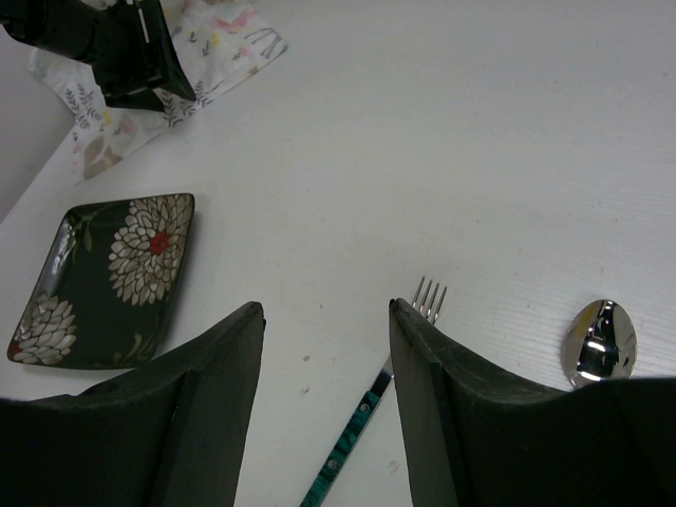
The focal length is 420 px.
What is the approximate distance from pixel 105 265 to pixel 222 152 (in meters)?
0.19

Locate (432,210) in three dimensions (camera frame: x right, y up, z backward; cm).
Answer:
(8.2, 4.1, -37.1)

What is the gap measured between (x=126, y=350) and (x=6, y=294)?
0.24 m

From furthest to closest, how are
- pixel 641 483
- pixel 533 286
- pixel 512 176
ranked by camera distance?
pixel 512 176, pixel 533 286, pixel 641 483

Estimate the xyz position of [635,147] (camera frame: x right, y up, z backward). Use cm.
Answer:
(23.9, 8.9, -33.5)

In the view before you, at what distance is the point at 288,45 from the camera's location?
549 millimetres

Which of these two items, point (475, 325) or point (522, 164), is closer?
point (475, 325)

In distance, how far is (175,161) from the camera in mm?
522

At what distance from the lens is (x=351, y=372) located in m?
0.34

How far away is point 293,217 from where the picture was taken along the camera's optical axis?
1.382ft

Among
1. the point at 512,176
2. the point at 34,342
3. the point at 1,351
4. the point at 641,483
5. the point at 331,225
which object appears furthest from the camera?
the point at 1,351

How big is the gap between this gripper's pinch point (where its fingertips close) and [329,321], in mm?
214

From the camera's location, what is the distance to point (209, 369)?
87 mm

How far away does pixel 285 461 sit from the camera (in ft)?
1.05

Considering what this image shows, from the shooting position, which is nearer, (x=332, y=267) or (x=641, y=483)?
(x=641, y=483)

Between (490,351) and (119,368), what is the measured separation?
0.32 metres

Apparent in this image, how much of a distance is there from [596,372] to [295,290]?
0.24m

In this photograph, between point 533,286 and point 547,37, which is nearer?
point 533,286

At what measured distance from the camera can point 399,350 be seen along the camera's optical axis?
0.389 feet

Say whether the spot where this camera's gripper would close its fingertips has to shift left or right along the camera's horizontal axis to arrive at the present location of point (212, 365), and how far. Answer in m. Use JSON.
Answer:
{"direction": "left", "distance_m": 0.022}

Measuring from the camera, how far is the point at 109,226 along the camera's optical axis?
0.49 m

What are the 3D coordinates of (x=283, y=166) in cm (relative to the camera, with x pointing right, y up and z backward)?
(-6.1, 9.8, -45.4)

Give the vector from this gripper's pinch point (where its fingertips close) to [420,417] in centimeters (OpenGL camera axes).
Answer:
(2.2, -1.5, 6.1)

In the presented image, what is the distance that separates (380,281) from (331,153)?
159 mm

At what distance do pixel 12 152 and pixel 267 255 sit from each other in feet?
1.54

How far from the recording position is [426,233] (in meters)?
0.36

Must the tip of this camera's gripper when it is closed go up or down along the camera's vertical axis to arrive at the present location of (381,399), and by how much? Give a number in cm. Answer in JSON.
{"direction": "down", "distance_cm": 9.0}
